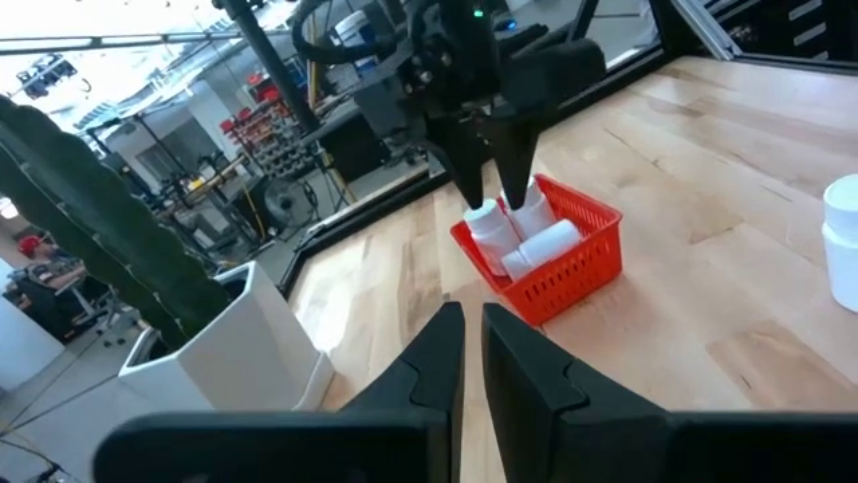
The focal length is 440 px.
tool tip to the bottle at (553, 242) - 12 inches
hand lateral shift for the red basket at (567, 279) - Right: 4 inches
the red basket at (567, 279) distance along gripper axis - 9 inches
